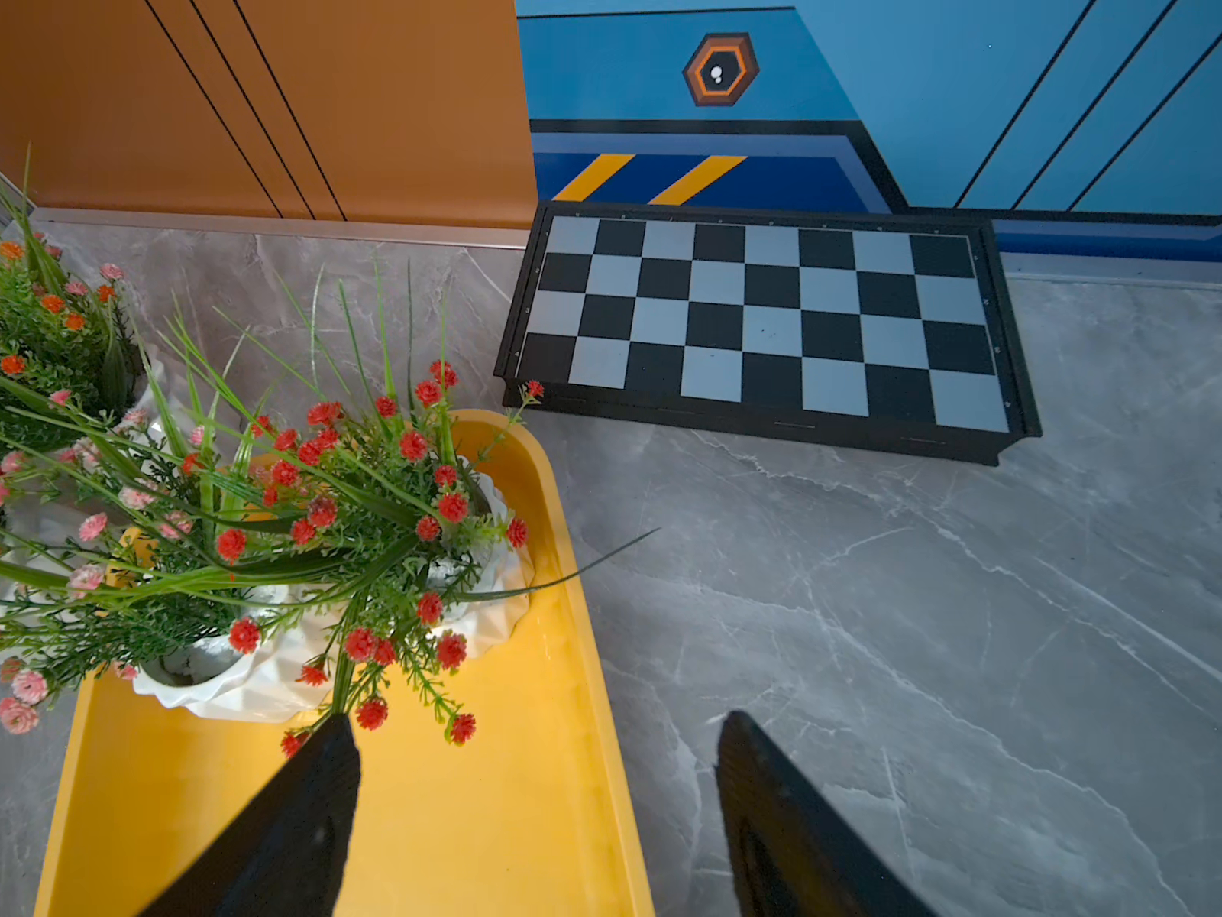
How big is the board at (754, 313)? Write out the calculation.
Physical span ≈ 31.6 cm
Edge pixels: (518, 284), (1019, 346)
Span in pixels = √((1019 − 518)² + (346 − 284)²) = 505 px
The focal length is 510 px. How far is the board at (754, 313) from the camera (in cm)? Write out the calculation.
Distance from the camera = focal length × physical span / span in pixels = 510 × 31.6 / 505 = 31.9 cm
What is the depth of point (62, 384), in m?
0.268
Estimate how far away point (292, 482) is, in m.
0.188
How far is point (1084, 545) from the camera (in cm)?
29.2
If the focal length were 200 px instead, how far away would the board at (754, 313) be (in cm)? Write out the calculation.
Distance from the camera = focal length × physical span / span in pixels = 200 × 31.6 / 505 = 12.5 cm
